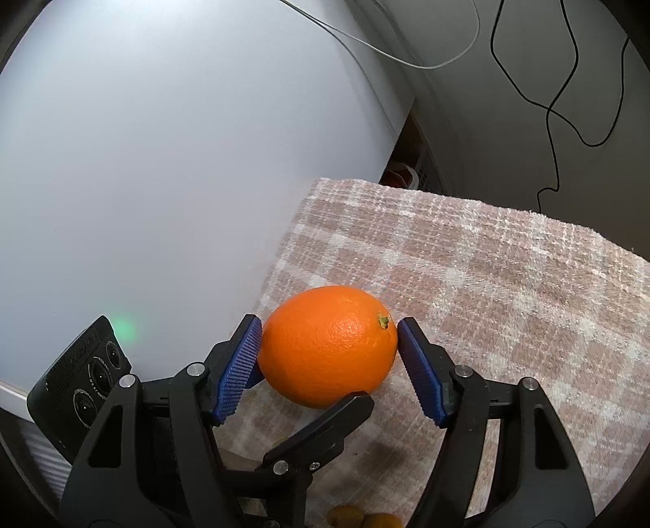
Pixel (358, 271) has a depth from the camera of 18.7 centimetres.
Depth comparison of pixel (447, 122) and pixel (471, 316): the farther is pixel (447, 122).
From where the picture was taken, pixel (147, 337) is about 18.7 centimetres away.
